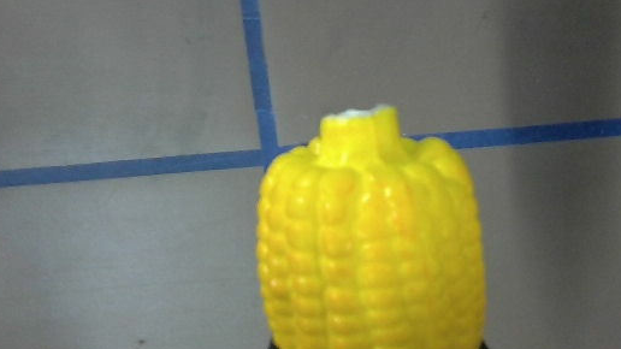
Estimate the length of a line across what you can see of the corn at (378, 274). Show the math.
Real size ≈ 4.7 cm
Edges: (259, 274), (483, 274)
Size in pixels = 483 - 259 = 224 px
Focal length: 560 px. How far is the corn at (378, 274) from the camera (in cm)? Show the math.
Distance from the camera = focal length * real size / size in pixels = 560 * 4.7 / 224 = 11.8 cm
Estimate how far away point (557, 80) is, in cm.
30.3
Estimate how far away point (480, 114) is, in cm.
30.9
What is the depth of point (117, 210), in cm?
32.7
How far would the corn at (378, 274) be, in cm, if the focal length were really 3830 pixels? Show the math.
Distance from the camera = focal length * real size / size in pixels = 3830 * 4.7 / 224 = 80.4 cm
